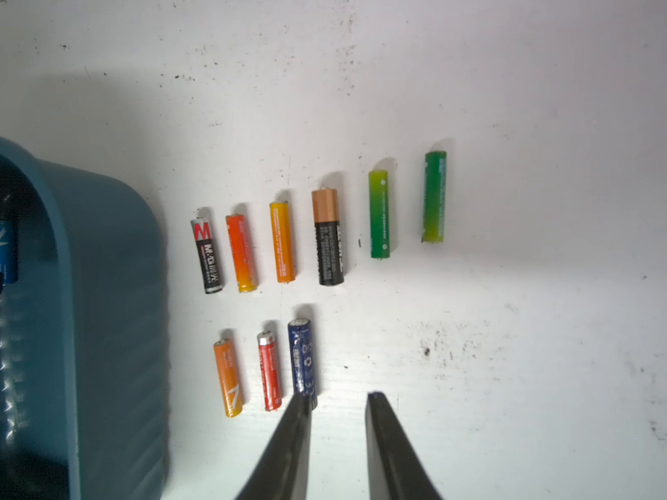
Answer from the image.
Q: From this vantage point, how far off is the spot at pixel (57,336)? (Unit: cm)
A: About 20 centimeters
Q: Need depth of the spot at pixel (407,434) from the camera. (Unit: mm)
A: About 162 millimeters
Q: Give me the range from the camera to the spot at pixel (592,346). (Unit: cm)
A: About 14 centimeters
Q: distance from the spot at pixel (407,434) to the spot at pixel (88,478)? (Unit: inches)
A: About 6 inches
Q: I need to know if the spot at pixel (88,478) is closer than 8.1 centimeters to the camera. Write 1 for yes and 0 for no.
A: 0
